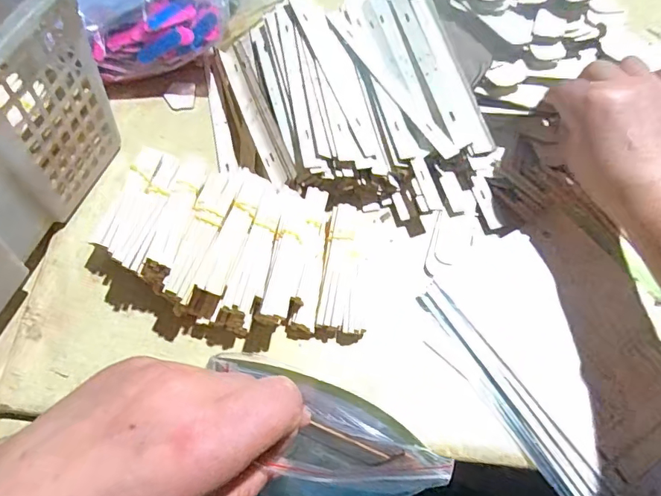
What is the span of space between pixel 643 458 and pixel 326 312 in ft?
0.77

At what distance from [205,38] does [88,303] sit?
273mm

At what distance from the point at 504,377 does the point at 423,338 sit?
6.5 centimetres

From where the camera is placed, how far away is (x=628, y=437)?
1.101 ft

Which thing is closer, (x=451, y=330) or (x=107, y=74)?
(x=451, y=330)

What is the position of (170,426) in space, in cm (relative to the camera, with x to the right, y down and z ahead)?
(-6.2, 6.9, 17.8)

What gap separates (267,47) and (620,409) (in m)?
0.43

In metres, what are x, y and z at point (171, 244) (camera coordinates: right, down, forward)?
(-0.123, -0.003, 0.360)

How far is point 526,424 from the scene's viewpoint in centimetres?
35.7

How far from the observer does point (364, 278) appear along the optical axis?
0.40 m

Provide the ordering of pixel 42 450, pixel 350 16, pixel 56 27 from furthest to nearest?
pixel 350 16, pixel 56 27, pixel 42 450

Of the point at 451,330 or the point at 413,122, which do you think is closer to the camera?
the point at 451,330

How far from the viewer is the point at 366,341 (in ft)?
1.26

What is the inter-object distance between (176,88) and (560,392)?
0.45 metres

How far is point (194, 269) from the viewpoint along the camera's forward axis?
0.35 meters

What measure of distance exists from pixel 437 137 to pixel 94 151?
12.13 inches

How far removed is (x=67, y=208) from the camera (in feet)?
1.34

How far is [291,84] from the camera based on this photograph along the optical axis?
44.6cm

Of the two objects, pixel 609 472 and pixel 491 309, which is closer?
pixel 609 472

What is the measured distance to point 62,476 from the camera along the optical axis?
0.557 ft

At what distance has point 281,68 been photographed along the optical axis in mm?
459

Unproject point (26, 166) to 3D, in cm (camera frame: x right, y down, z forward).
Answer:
(-23.4, -6.3, 35.3)

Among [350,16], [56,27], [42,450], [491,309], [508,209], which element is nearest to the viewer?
[42,450]
